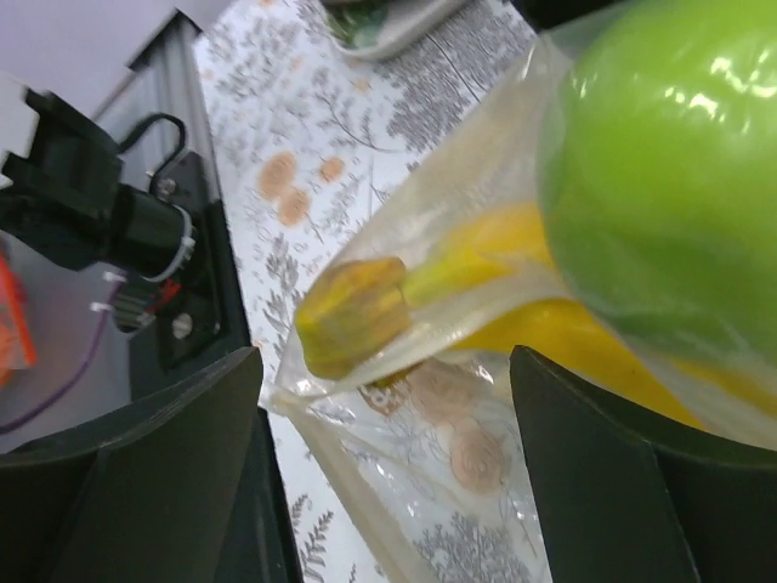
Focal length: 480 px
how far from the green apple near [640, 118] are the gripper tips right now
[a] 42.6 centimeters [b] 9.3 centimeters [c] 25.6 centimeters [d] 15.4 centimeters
b
